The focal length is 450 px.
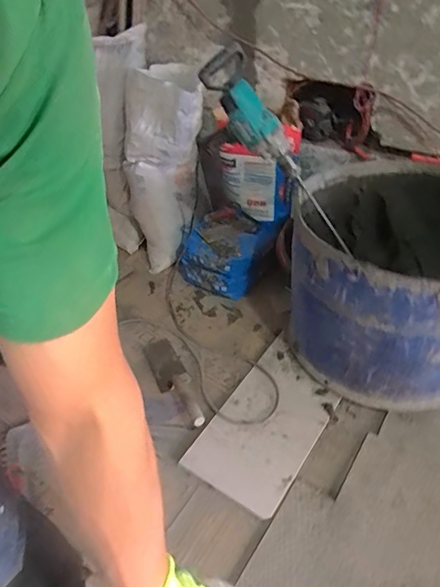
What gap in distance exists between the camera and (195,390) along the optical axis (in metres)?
1.26

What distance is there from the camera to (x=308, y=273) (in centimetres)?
107.7

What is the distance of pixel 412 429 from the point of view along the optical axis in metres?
1.11

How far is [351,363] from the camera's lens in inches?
43.52

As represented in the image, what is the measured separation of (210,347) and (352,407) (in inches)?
17.65

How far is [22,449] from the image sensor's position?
1156mm

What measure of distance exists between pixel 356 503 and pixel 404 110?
1012 millimetres

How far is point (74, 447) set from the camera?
304 millimetres

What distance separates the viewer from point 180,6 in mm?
1354

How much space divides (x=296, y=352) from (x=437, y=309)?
458 millimetres

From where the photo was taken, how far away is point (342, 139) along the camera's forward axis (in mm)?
1390

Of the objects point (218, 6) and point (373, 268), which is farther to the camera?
point (218, 6)

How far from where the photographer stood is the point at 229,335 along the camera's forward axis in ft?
4.66

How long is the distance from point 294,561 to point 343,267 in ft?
2.06

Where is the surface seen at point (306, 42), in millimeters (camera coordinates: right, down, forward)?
(240, -696, 1244)

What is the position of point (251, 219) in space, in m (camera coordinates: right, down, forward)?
(0.112, -0.260, 1.579)

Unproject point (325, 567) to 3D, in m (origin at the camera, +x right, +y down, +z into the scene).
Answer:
(0.218, 0.564, 0.922)

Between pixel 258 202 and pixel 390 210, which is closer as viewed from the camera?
pixel 390 210

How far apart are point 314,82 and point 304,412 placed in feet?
3.05

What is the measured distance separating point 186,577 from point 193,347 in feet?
3.13

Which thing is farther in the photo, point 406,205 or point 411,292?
point 406,205

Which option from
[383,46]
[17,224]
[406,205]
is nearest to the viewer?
[17,224]

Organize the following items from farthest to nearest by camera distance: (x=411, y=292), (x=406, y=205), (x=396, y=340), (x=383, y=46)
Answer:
(x=406, y=205), (x=383, y=46), (x=396, y=340), (x=411, y=292)
